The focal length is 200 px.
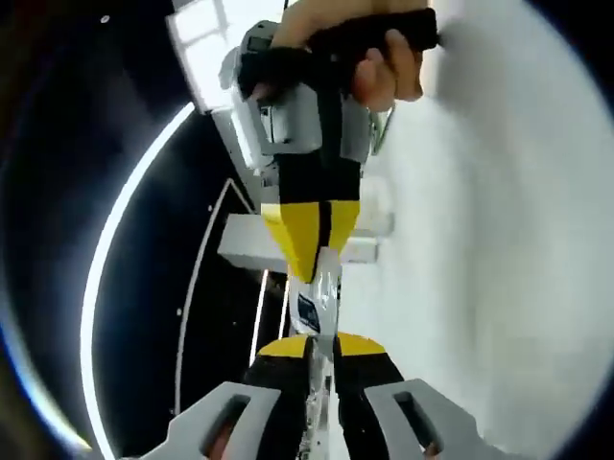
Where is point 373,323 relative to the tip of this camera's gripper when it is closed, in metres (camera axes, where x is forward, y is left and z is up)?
(0.168, -0.091, -0.079)

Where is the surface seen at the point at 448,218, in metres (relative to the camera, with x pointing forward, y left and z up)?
(0.114, -0.087, 0.015)

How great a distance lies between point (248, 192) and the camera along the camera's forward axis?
3624 mm

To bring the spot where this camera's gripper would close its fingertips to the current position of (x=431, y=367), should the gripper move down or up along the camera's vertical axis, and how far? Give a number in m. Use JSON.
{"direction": "down", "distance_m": 0.037}

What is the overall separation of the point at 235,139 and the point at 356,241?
2871mm

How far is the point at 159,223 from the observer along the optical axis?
6.203 ft

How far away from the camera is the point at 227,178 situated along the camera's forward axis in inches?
122.48

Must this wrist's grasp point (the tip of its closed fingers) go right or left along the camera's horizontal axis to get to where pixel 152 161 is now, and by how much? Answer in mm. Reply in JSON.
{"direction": "left", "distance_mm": 1561}

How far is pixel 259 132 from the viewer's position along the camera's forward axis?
71mm

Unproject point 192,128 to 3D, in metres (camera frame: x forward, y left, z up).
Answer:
(2.112, 1.742, 1.565)

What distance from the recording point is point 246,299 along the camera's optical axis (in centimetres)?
396.7

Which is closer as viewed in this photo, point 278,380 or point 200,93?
point 278,380

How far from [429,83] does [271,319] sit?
5245mm

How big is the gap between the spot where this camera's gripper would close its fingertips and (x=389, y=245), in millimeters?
174

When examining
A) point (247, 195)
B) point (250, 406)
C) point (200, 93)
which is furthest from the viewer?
point (247, 195)

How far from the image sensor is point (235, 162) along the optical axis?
2909mm

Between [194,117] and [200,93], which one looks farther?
[194,117]

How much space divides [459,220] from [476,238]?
20 mm

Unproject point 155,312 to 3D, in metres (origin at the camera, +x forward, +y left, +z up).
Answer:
(1.779, 1.973, -0.879)

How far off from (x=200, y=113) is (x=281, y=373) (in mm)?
3109

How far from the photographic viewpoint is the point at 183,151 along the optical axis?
2.081 metres

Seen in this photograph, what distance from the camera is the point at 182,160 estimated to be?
2097 mm

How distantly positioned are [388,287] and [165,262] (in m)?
2.655

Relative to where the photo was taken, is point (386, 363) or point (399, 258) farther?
point (399, 258)

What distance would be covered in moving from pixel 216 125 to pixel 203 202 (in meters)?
1.157

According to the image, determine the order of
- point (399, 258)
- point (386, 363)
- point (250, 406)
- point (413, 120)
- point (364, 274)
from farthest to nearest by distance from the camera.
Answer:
point (364, 274) > point (399, 258) > point (413, 120) > point (386, 363) > point (250, 406)

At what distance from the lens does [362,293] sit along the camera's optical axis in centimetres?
42.8
